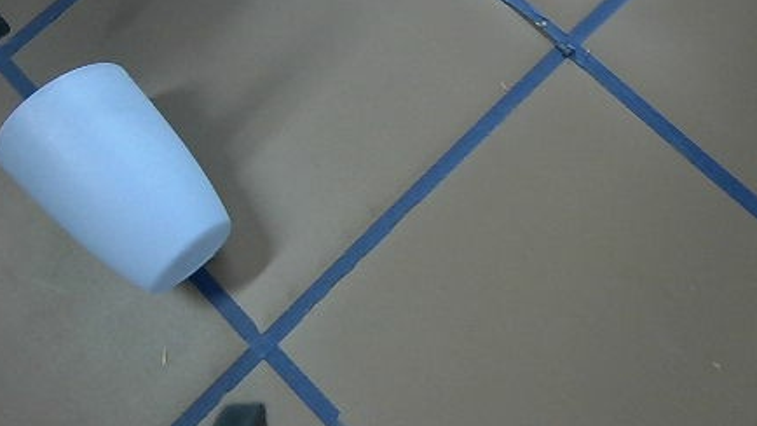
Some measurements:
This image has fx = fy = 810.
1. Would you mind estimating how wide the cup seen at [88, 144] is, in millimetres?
70 millimetres.
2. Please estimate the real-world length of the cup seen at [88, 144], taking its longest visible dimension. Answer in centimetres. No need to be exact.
12 centimetres.
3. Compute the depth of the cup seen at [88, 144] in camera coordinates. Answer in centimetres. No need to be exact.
39 centimetres.
